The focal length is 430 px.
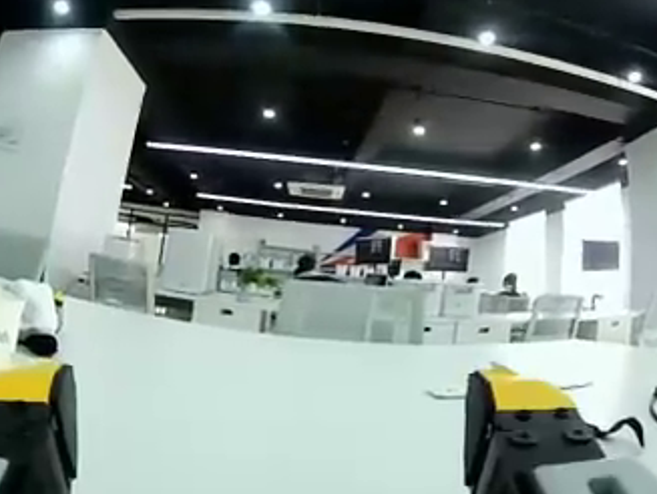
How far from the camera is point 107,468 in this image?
0.23 m

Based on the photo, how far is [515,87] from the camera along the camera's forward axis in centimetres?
360.0

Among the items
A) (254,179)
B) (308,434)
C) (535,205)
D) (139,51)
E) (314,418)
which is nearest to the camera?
(308,434)

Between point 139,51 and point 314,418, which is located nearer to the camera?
point 314,418

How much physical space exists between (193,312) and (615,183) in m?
6.16

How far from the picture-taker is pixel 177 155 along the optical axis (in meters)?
5.36

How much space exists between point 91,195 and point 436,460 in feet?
10.31

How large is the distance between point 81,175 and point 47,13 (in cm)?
165.2

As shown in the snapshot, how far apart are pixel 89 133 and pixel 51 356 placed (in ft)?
8.94

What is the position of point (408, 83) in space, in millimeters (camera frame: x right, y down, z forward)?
(800, -1511, 3772)

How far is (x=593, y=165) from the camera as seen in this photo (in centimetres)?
499.9

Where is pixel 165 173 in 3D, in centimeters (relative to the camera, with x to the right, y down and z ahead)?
(-216.6, -94.7, 531.6)

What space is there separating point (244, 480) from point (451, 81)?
12.979 ft

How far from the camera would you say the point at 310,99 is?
4.21 metres

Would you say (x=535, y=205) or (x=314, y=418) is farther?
(x=535, y=205)

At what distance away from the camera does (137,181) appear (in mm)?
5207

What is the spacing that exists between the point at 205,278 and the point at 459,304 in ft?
5.57

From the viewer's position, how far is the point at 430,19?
113.91 inches

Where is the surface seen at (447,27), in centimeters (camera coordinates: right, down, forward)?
(100.4, -168.1, 296.0)

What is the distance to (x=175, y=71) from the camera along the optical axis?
12.361 ft

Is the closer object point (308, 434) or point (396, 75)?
point (308, 434)

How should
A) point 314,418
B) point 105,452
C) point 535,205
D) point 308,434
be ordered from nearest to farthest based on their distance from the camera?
point 105,452, point 308,434, point 314,418, point 535,205

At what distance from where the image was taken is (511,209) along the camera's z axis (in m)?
6.03
